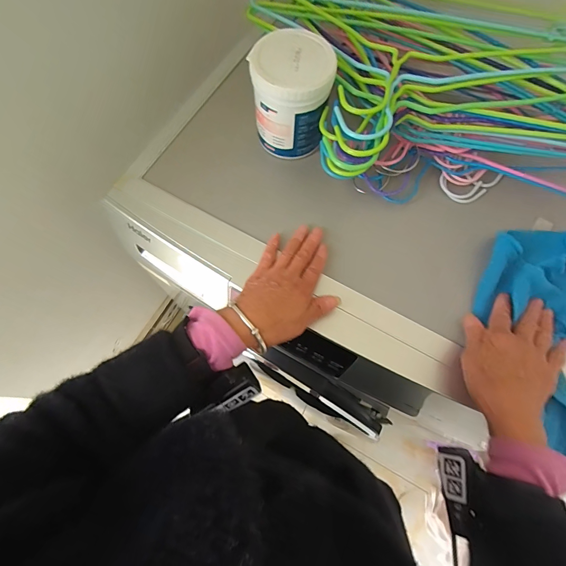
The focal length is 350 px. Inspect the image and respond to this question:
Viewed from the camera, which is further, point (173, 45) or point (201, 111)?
point (173, 45)

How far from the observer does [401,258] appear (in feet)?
1.687

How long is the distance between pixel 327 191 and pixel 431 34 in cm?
23.6

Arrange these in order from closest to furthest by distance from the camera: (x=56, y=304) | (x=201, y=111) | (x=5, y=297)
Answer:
(x=201, y=111)
(x=5, y=297)
(x=56, y=304)

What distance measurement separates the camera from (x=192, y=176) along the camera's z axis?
1.616 ft

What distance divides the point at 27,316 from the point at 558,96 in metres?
0.866

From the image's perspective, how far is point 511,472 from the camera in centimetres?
29.2

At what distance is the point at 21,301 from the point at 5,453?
0.491 meters

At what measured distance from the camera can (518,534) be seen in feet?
0.950

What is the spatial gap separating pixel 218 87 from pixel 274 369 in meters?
0.453

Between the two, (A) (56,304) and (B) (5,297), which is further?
(A) (56,304)

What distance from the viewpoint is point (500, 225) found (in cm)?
45.4

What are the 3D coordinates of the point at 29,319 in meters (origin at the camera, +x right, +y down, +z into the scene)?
(-0.478, 0.068, 0.656)

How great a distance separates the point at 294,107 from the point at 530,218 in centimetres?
32.9

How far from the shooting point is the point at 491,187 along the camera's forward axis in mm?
464

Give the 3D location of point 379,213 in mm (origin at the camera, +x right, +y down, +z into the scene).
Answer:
(139, -100, 504)

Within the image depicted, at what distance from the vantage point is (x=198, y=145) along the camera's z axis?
496mm

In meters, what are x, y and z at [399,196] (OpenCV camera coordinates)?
(0.149, -0.111, 0.447)

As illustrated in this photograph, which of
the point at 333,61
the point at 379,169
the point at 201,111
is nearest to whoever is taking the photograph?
the point at 333,61

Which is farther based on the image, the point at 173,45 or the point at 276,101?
the point at 173,45

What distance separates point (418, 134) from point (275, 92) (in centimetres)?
18.9

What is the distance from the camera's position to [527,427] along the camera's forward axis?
0.994 ft

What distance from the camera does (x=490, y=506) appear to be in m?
0.302
